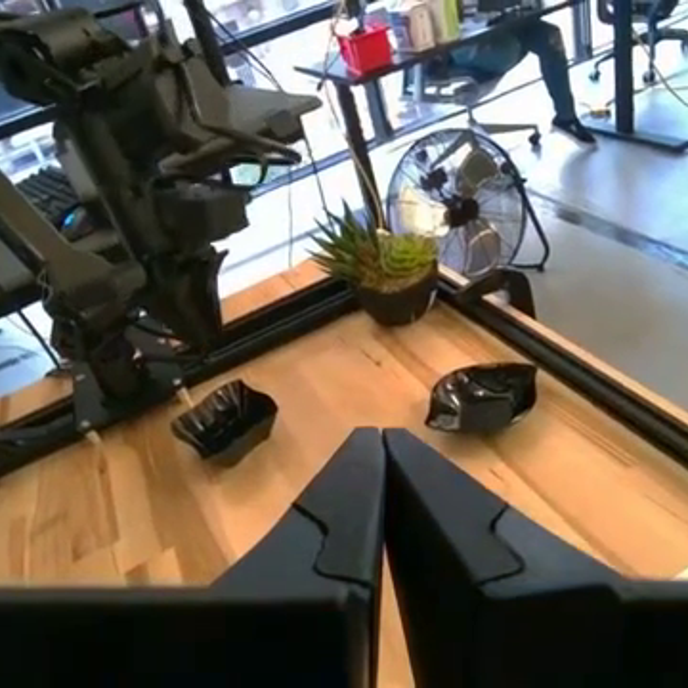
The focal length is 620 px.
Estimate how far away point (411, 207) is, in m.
2.276
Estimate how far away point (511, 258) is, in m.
2.240
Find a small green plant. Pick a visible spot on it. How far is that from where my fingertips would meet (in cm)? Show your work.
Where the fingertips would meet: pixel (389, 450), depth ≈ 10.9 cm
Small green plant: pixel (383, 260), depth ≈ 67.1 cm
Ahead = object depth - fingertip depth = 67.1 - 10.9 = 56.2 cm
Right of the fingertips ≈ 4.8 cm
Down from the fingertips ≈ -10.9 cm
Distance = √(ahead² + right² + down²) = √(56.2² + 4.8² + (-10.9)²) = 57.4 cm
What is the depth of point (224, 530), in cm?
51.8
